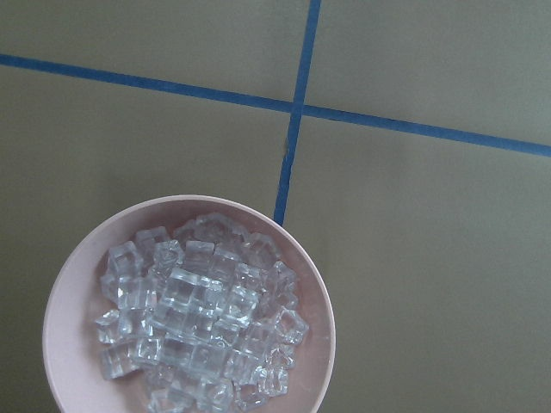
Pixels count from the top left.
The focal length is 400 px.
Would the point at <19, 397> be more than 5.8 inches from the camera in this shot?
yep
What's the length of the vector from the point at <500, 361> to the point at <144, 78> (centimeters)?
42.8
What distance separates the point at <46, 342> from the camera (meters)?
0.272
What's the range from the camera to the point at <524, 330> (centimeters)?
37.5
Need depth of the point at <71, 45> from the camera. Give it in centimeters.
37.2
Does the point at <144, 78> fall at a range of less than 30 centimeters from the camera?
nope
